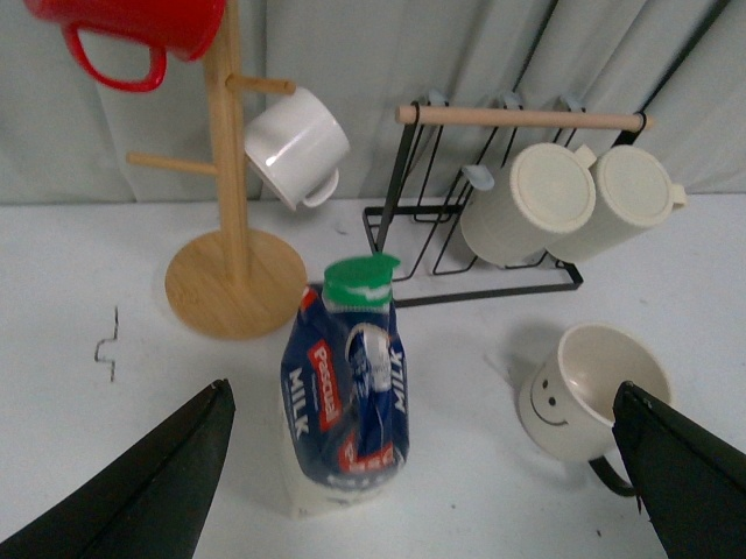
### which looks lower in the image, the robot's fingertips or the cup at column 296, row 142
the robot's fingertips

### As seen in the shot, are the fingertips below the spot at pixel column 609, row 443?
no

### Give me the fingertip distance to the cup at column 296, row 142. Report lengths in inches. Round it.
11 inches

